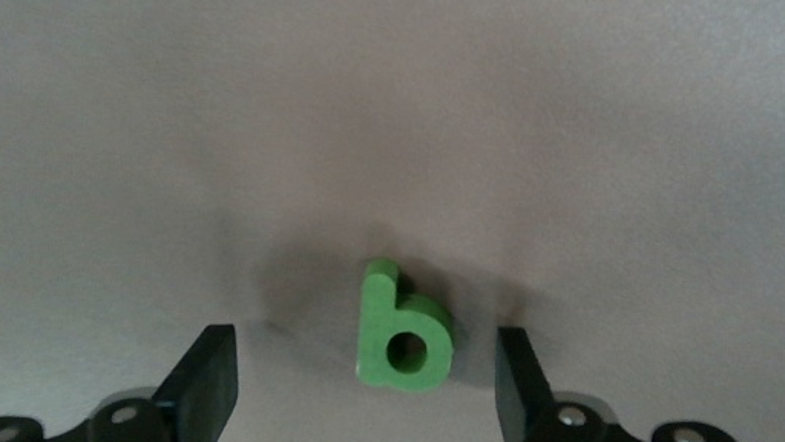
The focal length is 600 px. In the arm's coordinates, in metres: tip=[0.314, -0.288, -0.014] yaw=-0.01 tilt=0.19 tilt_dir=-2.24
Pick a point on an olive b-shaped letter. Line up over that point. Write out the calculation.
Olive b-shaped letter: pixel (405, 329)
Where the gripper would land: (364, 372)
Offset right in the image ≈ 0.014 m
Offset up in the image ≈ 0.023 m
Image right, in the arm's axes = (cos(yaw), sin(yaw)) = (cos(-0.01), sin(-0.01)) = (1.000, -0.010)
Image up, in the arm's axes = (-sin(yaw), cos(yaw)) = (0.010, 1.000)
Move = offset right * image right + offset up * image up = 0.014 * (1.000, -0.010) + 0.023 * (0.010, 1.000) = (0.014, 0.023) m
New position = tip + move = (0.314, -0.288) + (0.014, 0.023) = (0.328, -0.265) m
Length of the move = sqrt(0.014^2 + 0.023^2) = 0.027 m
Lined up before the move (within 0.02 m)? 0.027 >= 0.02, so no
